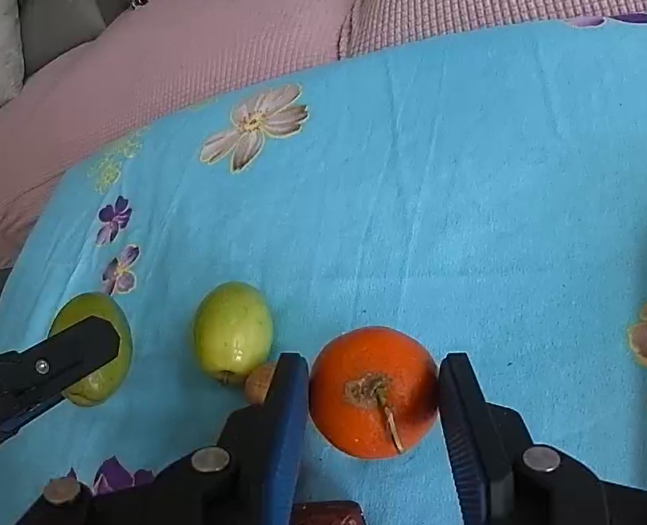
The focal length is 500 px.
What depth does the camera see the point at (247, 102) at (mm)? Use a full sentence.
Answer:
From where the picture was taken, the point at (247, 102) is about 365 millimetres away.
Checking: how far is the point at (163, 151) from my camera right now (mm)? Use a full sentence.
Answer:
From where the picture was taken, the point at (163, 151) is about 383 millimetres away.
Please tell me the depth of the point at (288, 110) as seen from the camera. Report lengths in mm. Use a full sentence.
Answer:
The distance from the camera to the point at (288, 110) comes out to 329 millimetres.
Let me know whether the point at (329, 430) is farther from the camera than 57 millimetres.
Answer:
yes
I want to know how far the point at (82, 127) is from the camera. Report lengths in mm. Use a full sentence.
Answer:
The estimated depth of the point at (82, 127) from the camera is 598 millimetres.
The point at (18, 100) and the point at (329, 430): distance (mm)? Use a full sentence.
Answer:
The estimated distance from the point at (329, 430) to the point at (18, 100) is 1262 millimetres.
